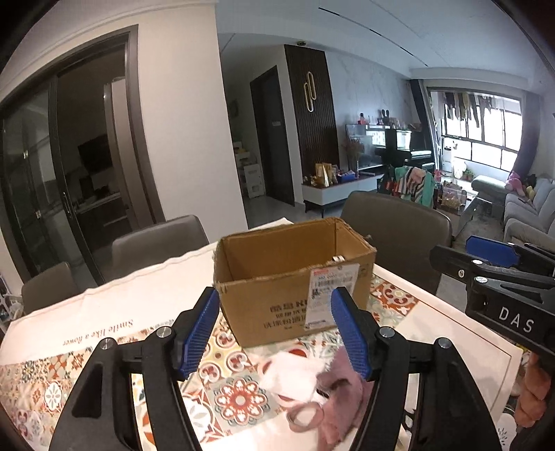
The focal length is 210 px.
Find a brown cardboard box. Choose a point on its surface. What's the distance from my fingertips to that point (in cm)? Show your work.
Where the fingertips would meet: pixel (274, 291), depth ≈ 13.1 cm
Brown cardboard box: pixel (263, 268), depth ≈ 42.2 cm
Ahead = object depth - fingertip depth = 42.2 - 13.1 = 29.1 cm
Right of the fingertips ≈ -2.4 cm
Down from the fingertips ≈ 3.0 cm
Total distance = √(ahead² + right² + down²) = √(29.1² + (-2.4)² + 3.0²) = 29.4 cm
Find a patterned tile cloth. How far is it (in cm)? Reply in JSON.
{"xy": [224, 398], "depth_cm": 24.3}
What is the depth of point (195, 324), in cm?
8.1
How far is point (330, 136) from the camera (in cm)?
259.6
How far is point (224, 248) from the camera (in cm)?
39.2
